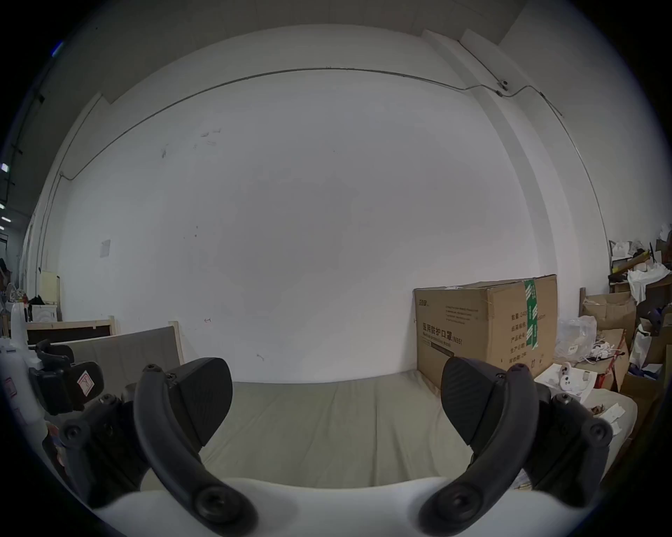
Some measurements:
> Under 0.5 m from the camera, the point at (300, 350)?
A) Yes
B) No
B) No
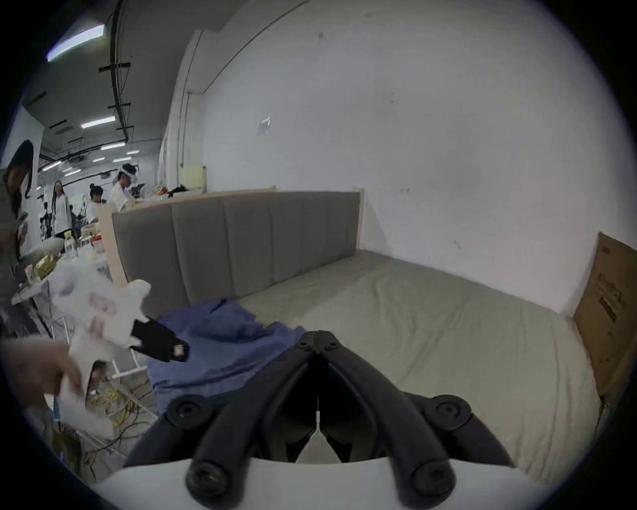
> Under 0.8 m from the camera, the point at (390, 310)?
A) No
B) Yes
B) Yes
